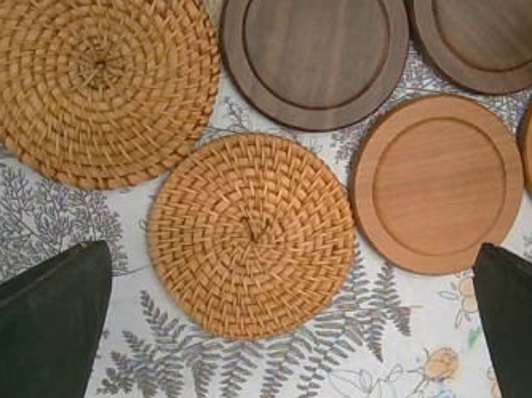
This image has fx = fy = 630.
Would a gripper nudging the smooth coasters at pixel column 436, row 184 straight to the image's closest side edge push it left or right?
Right
Would shoving the woven coasters at pixel column 93, row 66 rightward bring it closer to the middle of the picture?
Yes
